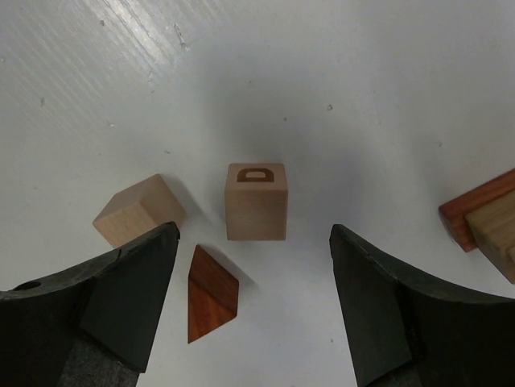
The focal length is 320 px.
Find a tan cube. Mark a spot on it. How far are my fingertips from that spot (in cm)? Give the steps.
Where the fingertips would meet: at (252, 231), depth ≈ 14.9 cm
Tan cube: at (256, 187), depth ≈ 14.8 cm
Forward = object depth - fingertip depth = 14.8 - 14.9 = -0.1 cm
Right of the fingertips ≈ 0.2 cm
Down from the fingertips ≈ -2.1 cm
Distance = √(forward² + right² + down²) = √((-0.1)² + 0.2² + (-2.1)²) = 2.1 cm
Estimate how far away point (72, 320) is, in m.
0.070
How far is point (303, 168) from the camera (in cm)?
17.4
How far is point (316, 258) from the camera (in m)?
0.206
